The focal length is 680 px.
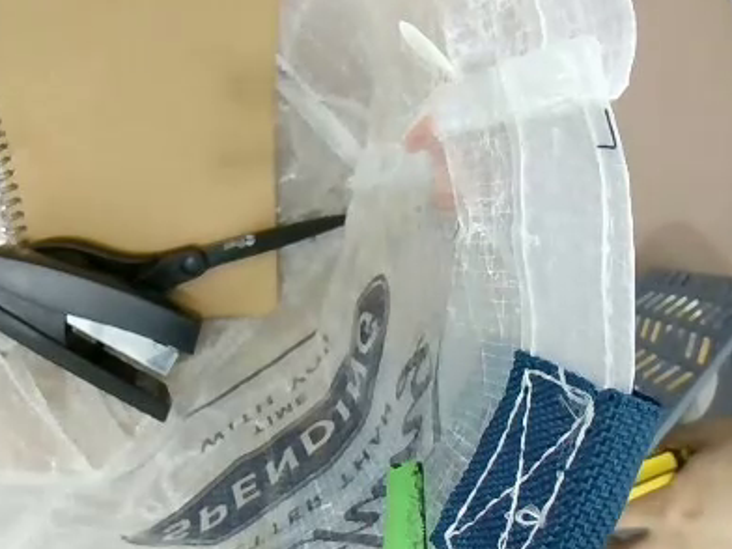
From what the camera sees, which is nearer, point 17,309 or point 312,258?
point 17,309

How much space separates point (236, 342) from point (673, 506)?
0.232 metres

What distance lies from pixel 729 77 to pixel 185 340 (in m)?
0.354

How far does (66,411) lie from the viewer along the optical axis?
31.7 centimetres

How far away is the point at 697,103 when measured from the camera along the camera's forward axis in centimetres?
37.1

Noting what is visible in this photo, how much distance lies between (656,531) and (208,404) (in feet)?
0.746

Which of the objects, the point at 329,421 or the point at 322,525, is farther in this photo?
the point at 329,421

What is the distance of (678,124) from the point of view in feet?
1.219

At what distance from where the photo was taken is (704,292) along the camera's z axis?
0.318 m

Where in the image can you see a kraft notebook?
[127, 99]

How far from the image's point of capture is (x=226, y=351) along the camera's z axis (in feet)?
1.091

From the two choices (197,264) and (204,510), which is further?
(197,264)

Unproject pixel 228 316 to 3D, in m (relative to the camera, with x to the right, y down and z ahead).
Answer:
(-0.069, 0.021, 0.335)

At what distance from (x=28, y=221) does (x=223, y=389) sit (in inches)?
4.89

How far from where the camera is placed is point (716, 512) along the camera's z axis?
280 millimetres

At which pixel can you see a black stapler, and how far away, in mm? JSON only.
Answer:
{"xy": [83, 331], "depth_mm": 295}

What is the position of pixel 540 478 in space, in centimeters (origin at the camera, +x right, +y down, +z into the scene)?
(2.6, 2.9, 9.3)

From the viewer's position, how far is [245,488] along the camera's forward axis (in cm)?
22.3

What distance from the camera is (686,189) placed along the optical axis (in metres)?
0.377
